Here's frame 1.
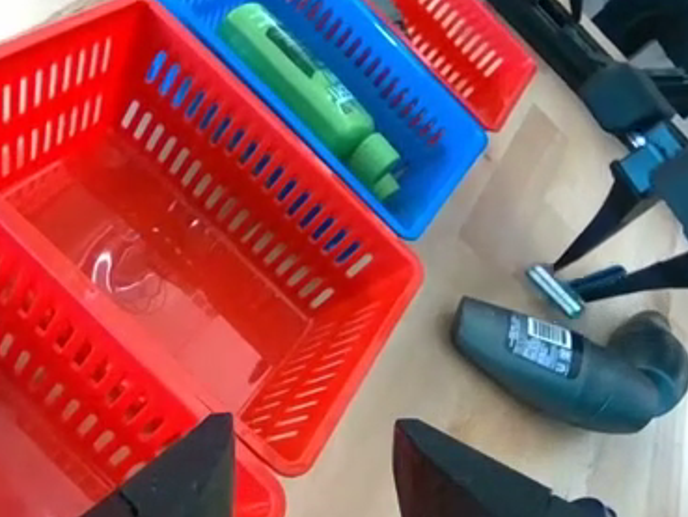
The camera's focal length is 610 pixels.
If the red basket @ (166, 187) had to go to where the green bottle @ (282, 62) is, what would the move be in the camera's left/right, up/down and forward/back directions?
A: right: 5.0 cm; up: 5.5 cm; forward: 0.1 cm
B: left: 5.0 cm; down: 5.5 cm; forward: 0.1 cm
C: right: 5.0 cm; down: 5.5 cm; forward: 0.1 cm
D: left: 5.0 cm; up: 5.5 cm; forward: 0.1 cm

A

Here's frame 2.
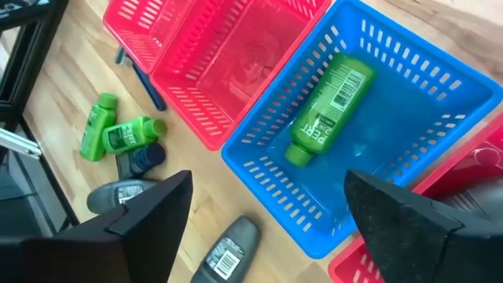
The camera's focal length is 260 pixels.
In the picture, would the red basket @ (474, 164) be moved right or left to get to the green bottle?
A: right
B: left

B

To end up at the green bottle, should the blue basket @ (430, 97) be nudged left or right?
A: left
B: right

A

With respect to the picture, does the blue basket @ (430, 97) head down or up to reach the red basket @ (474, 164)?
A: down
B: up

A

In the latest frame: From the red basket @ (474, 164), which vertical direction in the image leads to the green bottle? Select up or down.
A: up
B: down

A

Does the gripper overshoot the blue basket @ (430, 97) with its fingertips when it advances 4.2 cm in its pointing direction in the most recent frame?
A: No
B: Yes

A

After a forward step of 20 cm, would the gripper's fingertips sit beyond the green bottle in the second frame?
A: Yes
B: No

A

